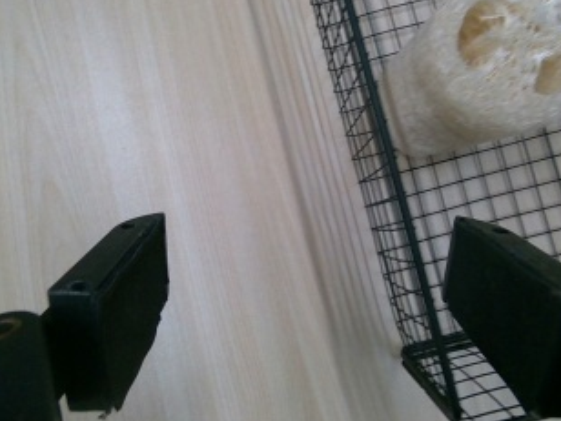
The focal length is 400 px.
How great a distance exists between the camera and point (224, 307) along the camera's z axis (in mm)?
220

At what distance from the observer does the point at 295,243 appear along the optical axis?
0.726 ft

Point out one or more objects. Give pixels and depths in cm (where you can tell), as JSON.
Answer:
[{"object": "loofah", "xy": [501, 66], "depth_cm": 14.6}, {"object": "basket", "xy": [379, 143]}]

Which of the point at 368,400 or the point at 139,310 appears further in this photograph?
the point at 368,400

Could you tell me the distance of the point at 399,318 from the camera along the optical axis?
0.219 meters

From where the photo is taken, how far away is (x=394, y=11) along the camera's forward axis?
0.227m

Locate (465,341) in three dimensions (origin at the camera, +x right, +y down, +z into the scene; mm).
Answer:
(99, 71, 216)

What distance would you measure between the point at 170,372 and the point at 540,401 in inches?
7.50

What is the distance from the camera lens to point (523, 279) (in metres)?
0.074

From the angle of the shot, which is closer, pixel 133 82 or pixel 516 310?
pixel 516 310

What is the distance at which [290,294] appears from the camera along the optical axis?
8.66 inches

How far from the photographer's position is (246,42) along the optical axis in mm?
227

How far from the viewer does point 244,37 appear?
0.745 ft

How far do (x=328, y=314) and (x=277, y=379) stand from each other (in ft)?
0.149

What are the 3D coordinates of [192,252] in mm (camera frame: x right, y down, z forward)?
(-50, 23, 221)

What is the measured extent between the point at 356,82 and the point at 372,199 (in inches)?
2.64

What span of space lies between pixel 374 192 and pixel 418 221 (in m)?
0.029
